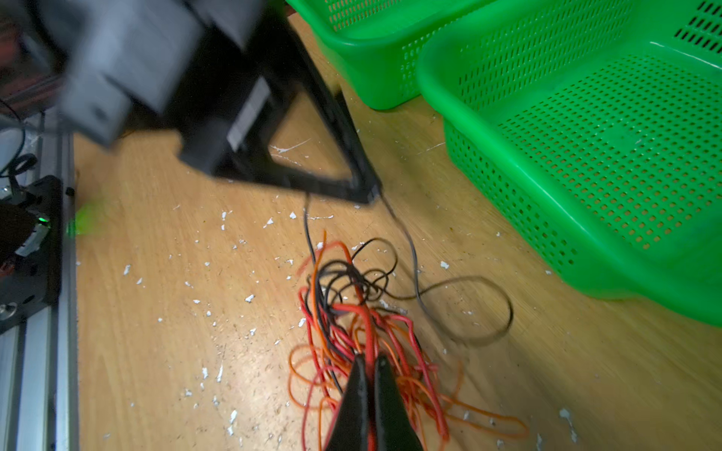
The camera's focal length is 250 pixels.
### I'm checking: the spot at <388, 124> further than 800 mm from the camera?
no

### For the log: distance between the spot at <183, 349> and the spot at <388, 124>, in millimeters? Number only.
304

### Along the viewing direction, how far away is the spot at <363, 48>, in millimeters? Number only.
235

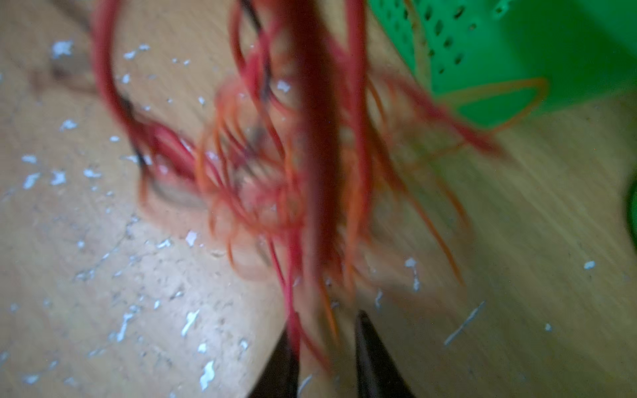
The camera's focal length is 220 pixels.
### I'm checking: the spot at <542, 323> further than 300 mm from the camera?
no

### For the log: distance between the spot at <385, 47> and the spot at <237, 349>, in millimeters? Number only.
180

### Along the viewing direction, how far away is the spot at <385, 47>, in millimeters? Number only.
140

